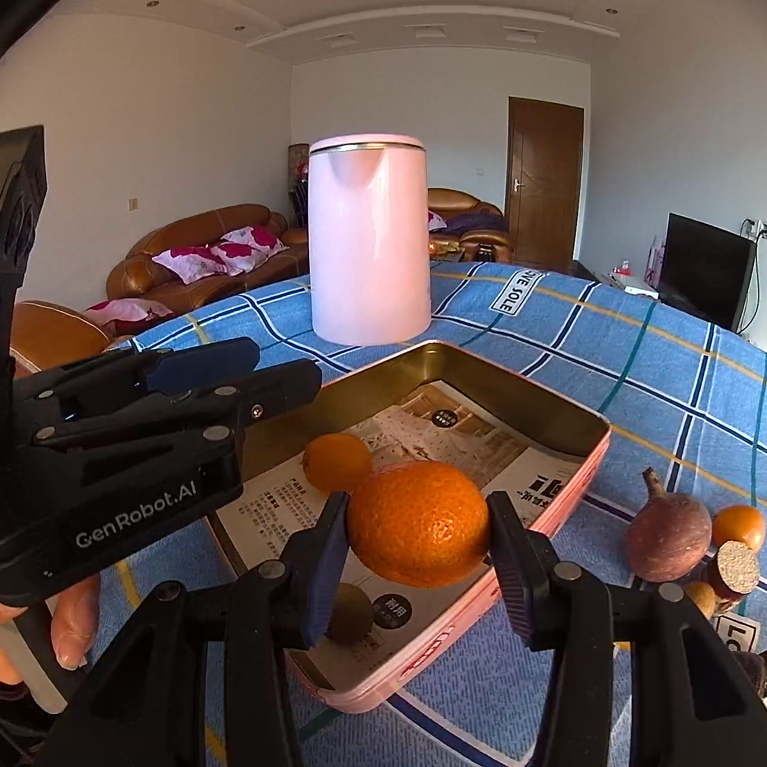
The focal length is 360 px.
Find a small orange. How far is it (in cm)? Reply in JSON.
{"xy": [337, 462], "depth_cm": 17.4}
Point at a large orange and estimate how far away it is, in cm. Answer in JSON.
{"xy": [419, 523], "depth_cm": 9.4}
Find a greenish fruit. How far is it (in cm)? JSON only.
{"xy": [350, 614], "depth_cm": 13.8}
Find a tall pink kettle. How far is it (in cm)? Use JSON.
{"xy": [369, 242], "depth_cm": 31.5}
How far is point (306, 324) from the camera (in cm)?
41.2
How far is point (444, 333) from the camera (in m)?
0.390
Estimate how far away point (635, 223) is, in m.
2.266
